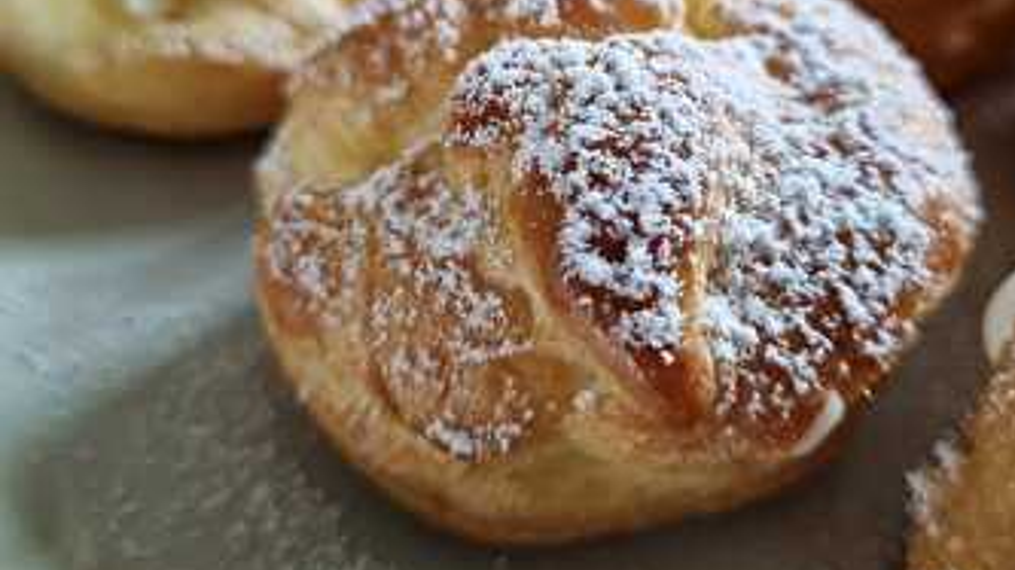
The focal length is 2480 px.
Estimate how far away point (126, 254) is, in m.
0.25
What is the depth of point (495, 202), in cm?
21.4
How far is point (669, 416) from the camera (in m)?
0.20
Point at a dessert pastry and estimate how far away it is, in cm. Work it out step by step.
Location: (598, 233)
Edge pixels: (263, 281), (970, 178)
Span in the image = sqrt((970 - 263)^2 + (281 - 178)^2) = 714 px
True span ≈ 6.2 cm
Depth = focal length * true span / span in the image = 2480 * 6.2 / 714 = 21.5 cm
